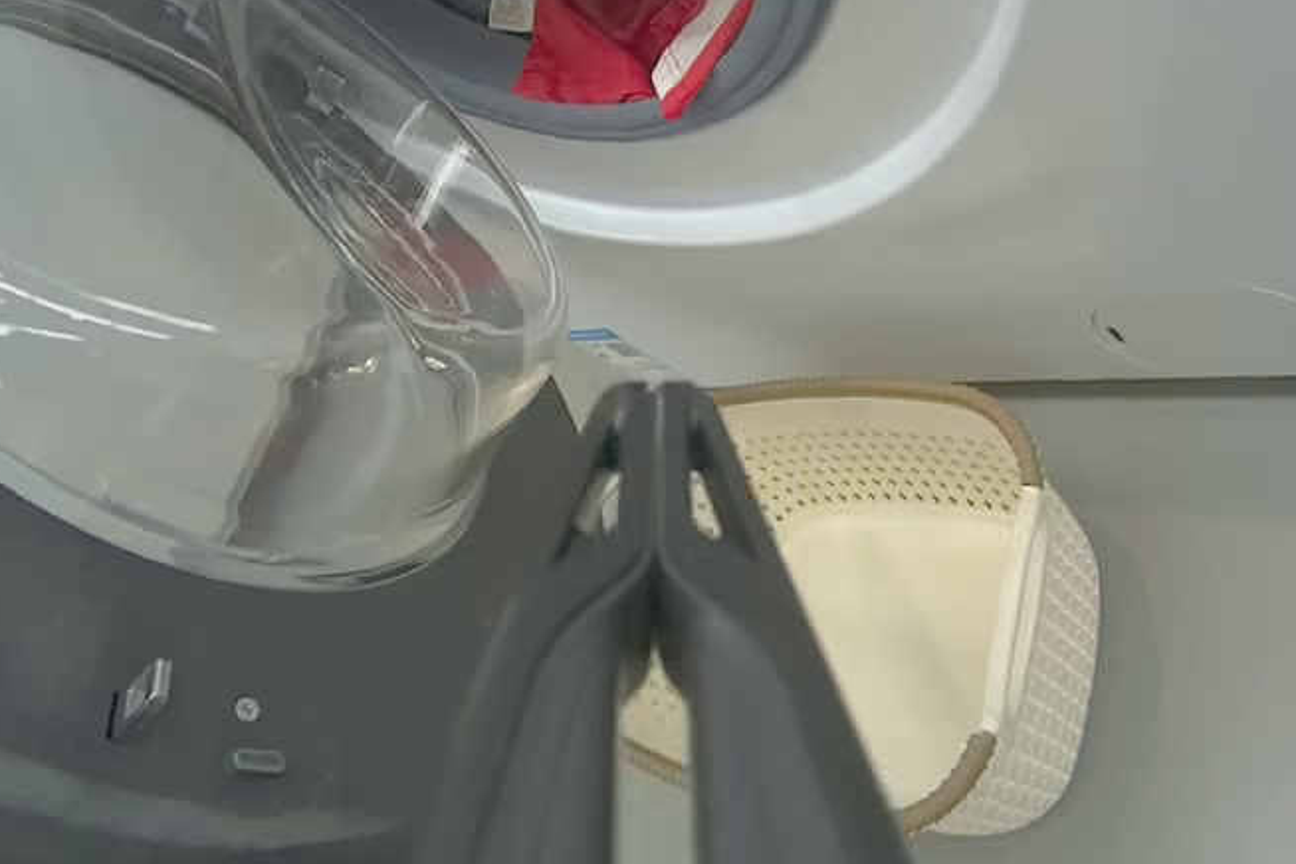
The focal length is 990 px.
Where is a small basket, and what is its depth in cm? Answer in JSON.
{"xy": [930, 540], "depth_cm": 56.7}
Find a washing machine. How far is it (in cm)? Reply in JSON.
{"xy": [1080, 139], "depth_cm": 36.9}
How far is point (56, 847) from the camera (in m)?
0.20
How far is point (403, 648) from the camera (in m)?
0.30
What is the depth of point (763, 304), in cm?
58.7
